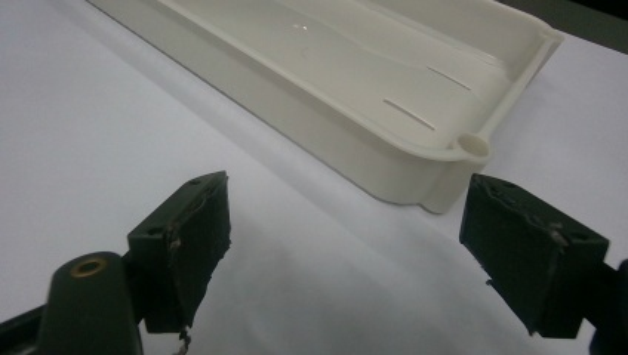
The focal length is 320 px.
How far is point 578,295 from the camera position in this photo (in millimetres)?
66

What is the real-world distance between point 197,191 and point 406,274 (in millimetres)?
86

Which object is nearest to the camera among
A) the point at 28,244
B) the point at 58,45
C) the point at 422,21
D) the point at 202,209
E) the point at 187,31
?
the point at 202,209

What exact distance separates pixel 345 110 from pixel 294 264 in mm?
61

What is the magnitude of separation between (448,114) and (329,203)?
10.5cm

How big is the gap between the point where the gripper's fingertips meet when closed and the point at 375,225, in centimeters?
3.3

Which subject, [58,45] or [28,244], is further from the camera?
[58,45]

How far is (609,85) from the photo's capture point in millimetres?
262

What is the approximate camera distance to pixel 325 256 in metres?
0.124

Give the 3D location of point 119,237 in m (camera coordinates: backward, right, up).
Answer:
(-0.118, -0.071, -0.022)

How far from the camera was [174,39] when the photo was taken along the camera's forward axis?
17.9cm

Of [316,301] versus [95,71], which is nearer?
[316,301]

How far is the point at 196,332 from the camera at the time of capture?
0.101 meters

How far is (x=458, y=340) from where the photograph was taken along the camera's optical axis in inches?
4.35

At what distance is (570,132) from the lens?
0.208 meters

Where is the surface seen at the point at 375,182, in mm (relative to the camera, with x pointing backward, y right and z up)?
(-137, 26, -2)

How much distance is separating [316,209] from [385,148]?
40 millimetres

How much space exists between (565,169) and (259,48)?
0.654ft

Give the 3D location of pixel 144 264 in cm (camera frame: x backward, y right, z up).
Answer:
(-6.1, -3.2, -1.7)

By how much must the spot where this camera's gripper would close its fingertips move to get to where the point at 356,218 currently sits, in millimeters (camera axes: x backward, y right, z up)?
(-25, 9, -11)

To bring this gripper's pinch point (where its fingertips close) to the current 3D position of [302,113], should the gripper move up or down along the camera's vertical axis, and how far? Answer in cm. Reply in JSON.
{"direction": "up", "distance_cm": 3.4}

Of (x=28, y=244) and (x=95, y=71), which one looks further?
(x=95, y=71)

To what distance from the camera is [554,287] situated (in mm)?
66

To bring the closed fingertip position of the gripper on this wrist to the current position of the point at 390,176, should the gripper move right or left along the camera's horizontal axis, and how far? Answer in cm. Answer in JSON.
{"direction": "right", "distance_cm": 2.2}

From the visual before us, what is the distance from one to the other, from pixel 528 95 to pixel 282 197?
204 millimetres

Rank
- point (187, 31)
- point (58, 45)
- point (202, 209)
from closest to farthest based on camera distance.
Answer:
point (202, 209) → point (187, 31) → point (58, 45)

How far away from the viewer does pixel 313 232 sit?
130mm
